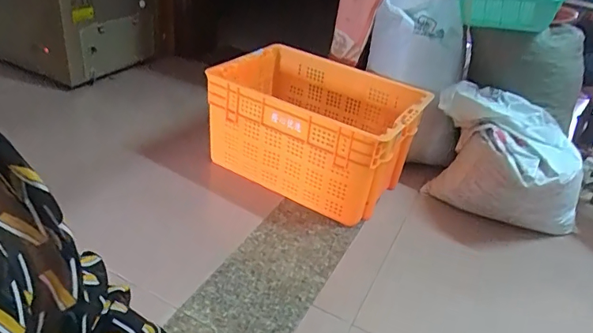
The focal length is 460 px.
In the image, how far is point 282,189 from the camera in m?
1.446

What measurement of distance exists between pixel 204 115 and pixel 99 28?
0.516m

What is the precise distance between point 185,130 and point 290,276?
36.07 inches

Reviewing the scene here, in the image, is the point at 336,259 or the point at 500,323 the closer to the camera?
the point at 336,259

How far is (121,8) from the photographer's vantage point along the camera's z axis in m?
1.807

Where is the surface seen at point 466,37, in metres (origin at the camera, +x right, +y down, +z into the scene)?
(0.622, -0.472, 1.693)

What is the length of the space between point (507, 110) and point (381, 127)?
416mm

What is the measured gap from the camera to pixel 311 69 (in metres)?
1.592

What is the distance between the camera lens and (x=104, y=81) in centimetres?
188.1

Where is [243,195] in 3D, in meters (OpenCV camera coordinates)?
(-0.198, 0.109, 1.746)

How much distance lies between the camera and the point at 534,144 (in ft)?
4.715

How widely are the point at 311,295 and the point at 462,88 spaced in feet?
2.706

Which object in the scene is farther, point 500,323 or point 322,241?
point 500,323

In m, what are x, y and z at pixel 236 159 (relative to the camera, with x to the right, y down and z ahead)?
(-0.195, -0.022, 1.496)

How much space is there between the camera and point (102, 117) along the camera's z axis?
187.5cm

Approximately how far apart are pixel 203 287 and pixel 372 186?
528mm

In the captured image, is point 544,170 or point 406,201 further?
point 406,201

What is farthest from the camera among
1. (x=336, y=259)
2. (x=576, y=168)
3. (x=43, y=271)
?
(x=576, y=168)

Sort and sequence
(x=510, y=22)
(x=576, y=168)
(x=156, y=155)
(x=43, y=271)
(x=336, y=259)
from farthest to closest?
(x=156, y=155), (x=510, y=22), (x=576, y=168), (x=336, y=259), (x=43, y=271)

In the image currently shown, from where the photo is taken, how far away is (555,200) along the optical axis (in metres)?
1.396

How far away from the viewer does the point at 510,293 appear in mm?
1475

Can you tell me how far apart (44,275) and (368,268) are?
46.06 inches

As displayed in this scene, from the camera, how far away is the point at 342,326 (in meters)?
1.070
